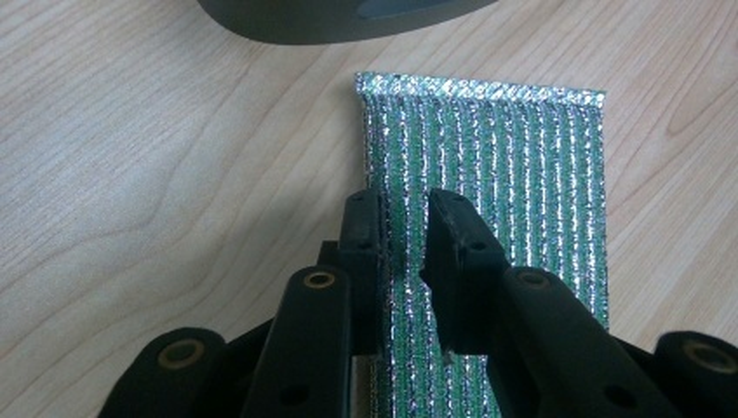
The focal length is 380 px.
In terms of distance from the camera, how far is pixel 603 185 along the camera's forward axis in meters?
0.136

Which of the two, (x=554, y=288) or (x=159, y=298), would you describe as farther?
(x=159, y=298)

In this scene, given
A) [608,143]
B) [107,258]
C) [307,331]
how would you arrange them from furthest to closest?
[608,143] > [107,258] > [307,331]

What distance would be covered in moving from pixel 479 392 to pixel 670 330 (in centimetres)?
10.0

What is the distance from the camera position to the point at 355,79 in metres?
0.130

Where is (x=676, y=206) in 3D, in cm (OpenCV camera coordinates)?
(13.1, -0.1, 16.0)

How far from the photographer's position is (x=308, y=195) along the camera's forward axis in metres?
0.128

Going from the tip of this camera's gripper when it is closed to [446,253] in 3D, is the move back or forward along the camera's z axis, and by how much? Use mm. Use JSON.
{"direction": "back", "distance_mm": 31}

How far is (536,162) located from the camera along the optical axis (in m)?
0.129

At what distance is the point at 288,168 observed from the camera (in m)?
0.127

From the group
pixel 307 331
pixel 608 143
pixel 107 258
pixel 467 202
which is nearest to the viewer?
pixel 307 331

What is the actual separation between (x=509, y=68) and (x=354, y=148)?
0.071m

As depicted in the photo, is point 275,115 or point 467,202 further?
point 275,115

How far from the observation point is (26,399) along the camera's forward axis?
10.9 cm

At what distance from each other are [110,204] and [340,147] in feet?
0.243

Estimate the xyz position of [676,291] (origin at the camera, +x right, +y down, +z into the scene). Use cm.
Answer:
(13.0, 3.5, 15.9)

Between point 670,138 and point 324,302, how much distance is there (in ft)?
0.569

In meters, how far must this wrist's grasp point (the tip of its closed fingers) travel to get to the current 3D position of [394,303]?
0.021

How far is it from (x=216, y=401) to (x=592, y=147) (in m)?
0.140

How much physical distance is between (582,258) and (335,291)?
104 mm

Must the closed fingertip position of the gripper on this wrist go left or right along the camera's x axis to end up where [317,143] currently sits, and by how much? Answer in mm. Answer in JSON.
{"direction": "left", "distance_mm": 27}

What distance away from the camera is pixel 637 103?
15.8 centimetres

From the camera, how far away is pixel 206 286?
120mm

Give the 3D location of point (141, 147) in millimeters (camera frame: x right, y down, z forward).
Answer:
(-71, -20, 118)

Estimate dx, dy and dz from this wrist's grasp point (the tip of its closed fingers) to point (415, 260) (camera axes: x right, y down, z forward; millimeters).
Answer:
(4, 8, 2)

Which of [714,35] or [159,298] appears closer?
[159,298]

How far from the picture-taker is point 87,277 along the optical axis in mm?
113
